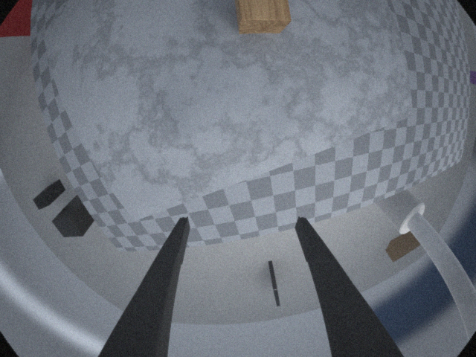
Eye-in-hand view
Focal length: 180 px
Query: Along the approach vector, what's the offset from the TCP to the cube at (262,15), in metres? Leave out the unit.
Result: 0.055
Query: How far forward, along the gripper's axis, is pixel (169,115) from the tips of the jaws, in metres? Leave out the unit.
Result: 0.092
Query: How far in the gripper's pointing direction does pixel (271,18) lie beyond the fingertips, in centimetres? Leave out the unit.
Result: 5.5
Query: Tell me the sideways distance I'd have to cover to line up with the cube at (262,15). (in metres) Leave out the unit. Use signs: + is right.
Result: 0.016
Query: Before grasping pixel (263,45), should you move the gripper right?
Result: Yes
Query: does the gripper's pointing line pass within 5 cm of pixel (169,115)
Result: No
